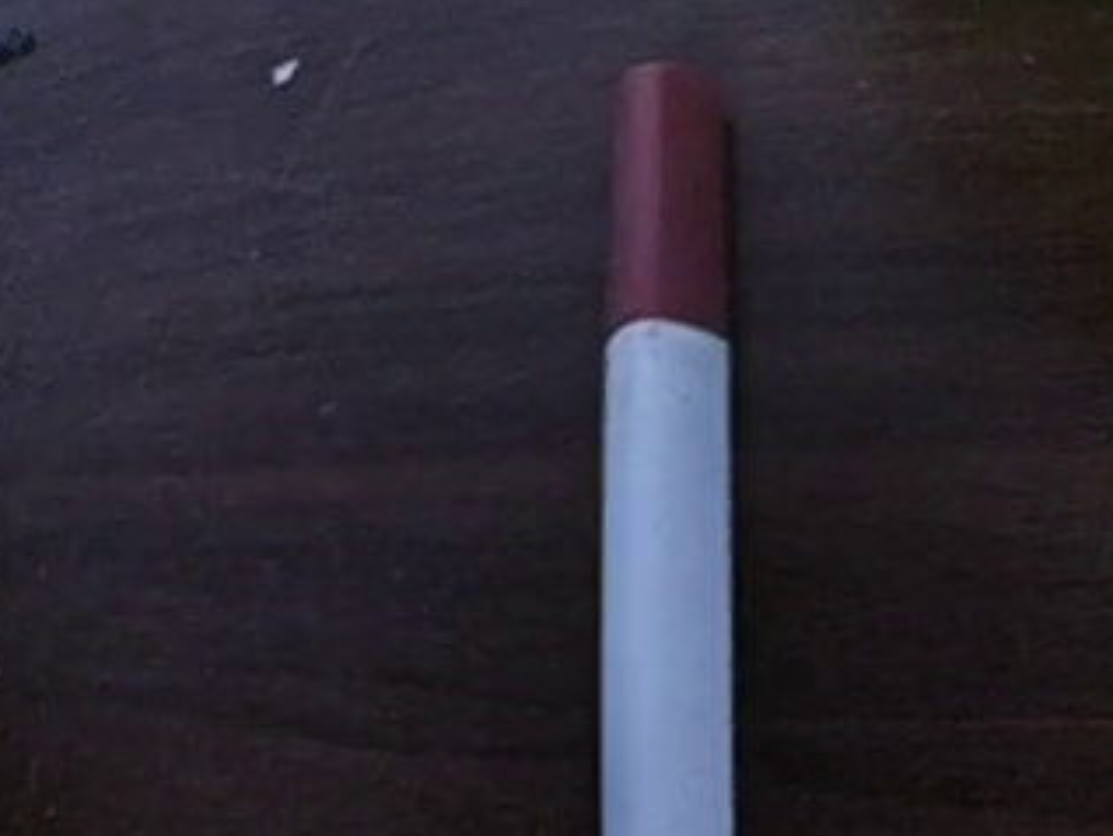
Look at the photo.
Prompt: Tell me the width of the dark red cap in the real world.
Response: 1.2 centimetres

